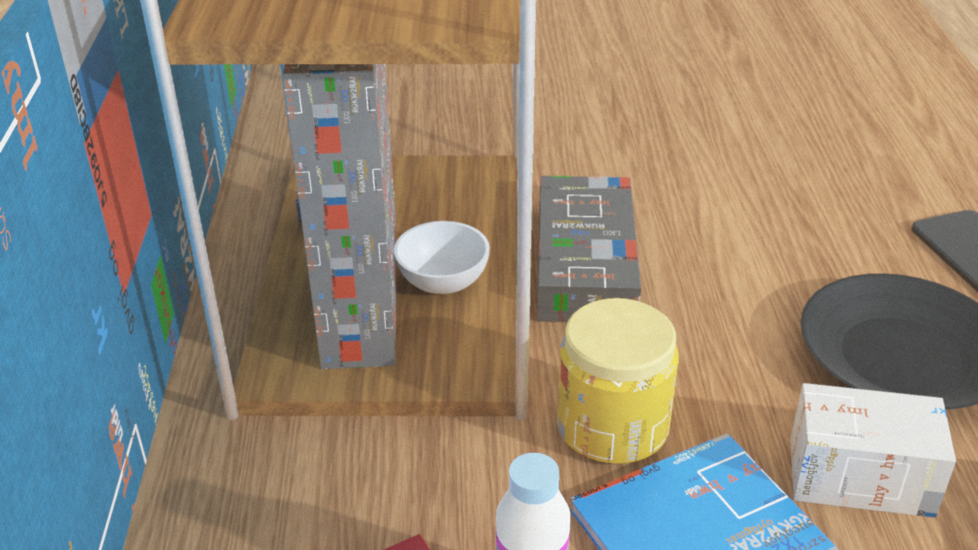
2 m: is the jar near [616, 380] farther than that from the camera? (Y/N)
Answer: N.
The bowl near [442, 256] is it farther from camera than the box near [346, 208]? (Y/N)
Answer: Y.
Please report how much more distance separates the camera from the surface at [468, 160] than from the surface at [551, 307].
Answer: 0.194 m.
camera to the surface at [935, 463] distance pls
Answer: 0.784 m.
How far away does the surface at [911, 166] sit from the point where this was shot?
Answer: 1.191 m.
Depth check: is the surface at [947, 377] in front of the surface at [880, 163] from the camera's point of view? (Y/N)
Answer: Y.
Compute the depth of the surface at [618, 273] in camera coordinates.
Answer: 0.981 m.
